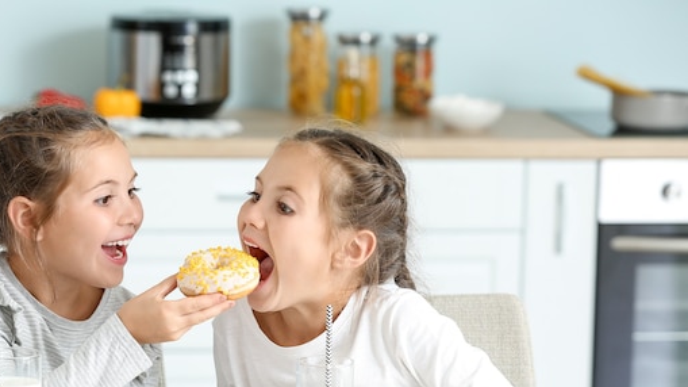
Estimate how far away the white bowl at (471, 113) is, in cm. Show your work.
Endpoints: (428, 106), (499, 119)
Actual size ≈ 15.1 cm
Size in pixels = √((499 − 428)² + (119 − 106)²) = 72 px
Focal length ≈ 1920 px
Distance = focal length × actual size ÷ size in pixels = 1920 × 15.1 ÷ 72 = 402.7 cm
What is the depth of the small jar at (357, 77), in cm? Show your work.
Endpoints: (357, 32), (357, 123)
Actual size ≈ 20.0 cm
Size in pixels = 123 − 32 = 91 px
Distance = focal length × actual size ÷ size in pixels = 1920 × 20.0 ÷ 91 = 422.0 cm
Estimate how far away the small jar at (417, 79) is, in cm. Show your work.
Endpoints: (415, 33), (413, 116)
Actual size ≈ 18.6 cm
Size in pixels = √((415 − 413)² + (116 − 33)²) = 83 px
Distance = focal length × actual size ÷ size in pixels = 1920 × 18.6 ÷ 83 = 430.3 cm
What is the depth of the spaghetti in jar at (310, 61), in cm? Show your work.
Endpoints: (307, 8), (309, 116)
Actual size ≈ 24.4 cm
Size in pixels = √((309 − 307)² + (116 − 8)²) = 108 px
Distance = focal length × actual size ÷ size in pixels = 1920 × 24.4 ÷ 108 = 433.8 cm
